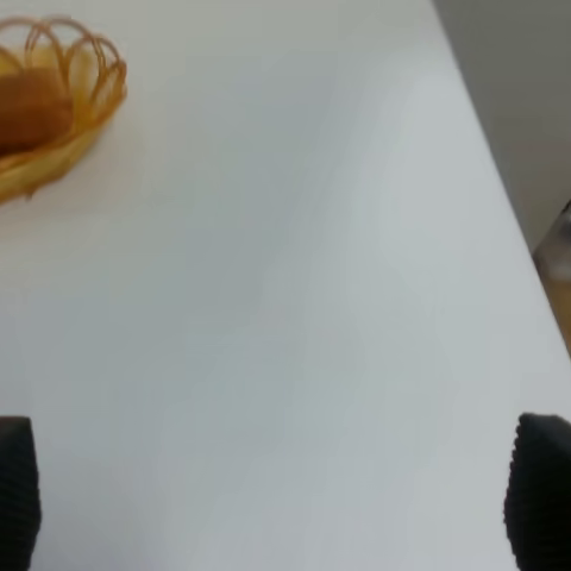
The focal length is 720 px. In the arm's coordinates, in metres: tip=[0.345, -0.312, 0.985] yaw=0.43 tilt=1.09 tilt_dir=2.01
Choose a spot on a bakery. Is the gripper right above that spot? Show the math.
Bakery: at (1, 113)
Going straight down, the gripper lands: below the image
Gap right in the image ≈ -0.139 m
Gap up in the image ≈ 0.275 m
Image right, in the arm's axes = (cos(yaw), sin(yaw)) = (cos(0.43), sin(0.43)) = (0.909, 0.417)
Image up, in the arm's axes = (-sin(yaw), cos(yaw)) = (-0.417, 0.909)
Move = gap right * image right + gap up * image up = -0.139 * (0.909, 0.417) + 0.275 * (-0.417, 0.909) = (-0.241, 0.192) m
Target = tip + move = (0.345, -0.312) + (-0.241, 0.192) = (0.104, -0.120) m
Length of the move = sqrt((-0.241)^2 + 0.192^2) = 0.308 m
Lined up (within 0.02 m)? 0.308 >= 0.02, so no
